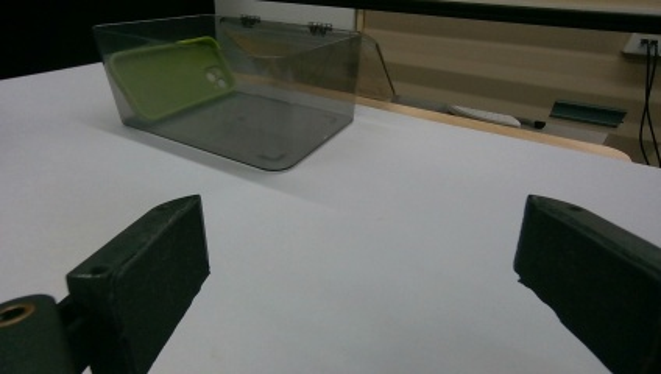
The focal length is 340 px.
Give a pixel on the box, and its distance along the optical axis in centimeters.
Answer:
(258, 133), 27.8 centimeters

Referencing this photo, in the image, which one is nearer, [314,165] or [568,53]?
[314,165]

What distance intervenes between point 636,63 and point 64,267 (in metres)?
1.471

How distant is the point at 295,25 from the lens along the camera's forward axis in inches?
15.85

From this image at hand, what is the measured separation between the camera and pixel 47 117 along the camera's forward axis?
38.3 centimetres

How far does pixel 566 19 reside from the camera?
0.861 metres

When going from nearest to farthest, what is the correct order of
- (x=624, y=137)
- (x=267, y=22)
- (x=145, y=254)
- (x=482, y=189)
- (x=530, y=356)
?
(x=145, y=254), (x=530, y=356), (x=482, y=189), (x=267, y=22), (x=624, y=137)

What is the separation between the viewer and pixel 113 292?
56 mm

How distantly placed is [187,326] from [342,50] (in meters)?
0.261

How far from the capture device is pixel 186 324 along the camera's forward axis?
0.554 ft

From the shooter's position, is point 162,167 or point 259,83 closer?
point 259,83

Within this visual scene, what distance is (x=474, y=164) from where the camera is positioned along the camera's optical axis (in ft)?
1.063

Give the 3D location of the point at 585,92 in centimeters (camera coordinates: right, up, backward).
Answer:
(88.2, 32.4, -116.0)

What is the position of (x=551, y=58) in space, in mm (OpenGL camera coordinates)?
(763, 442, -1160)

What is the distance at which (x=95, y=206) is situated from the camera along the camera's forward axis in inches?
9.77

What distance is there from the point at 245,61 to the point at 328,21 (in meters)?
1.361

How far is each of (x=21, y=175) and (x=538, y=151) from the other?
481mm

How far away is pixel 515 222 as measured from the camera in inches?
9.78
